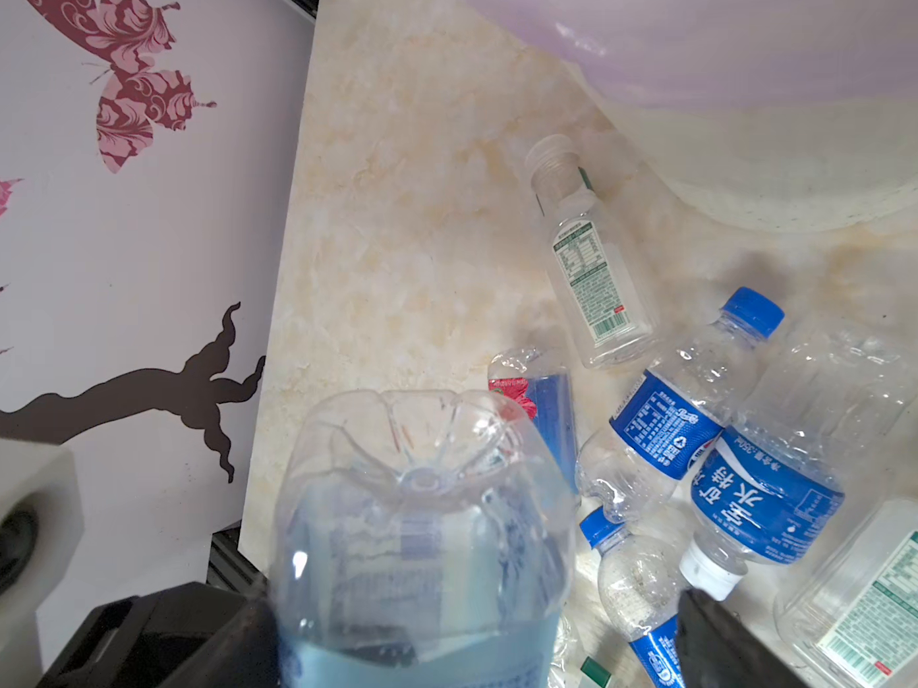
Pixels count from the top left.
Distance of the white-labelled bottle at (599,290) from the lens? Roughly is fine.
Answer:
0.29 meters
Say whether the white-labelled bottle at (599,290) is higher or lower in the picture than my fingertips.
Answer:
Higher
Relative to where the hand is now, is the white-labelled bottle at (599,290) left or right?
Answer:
Right
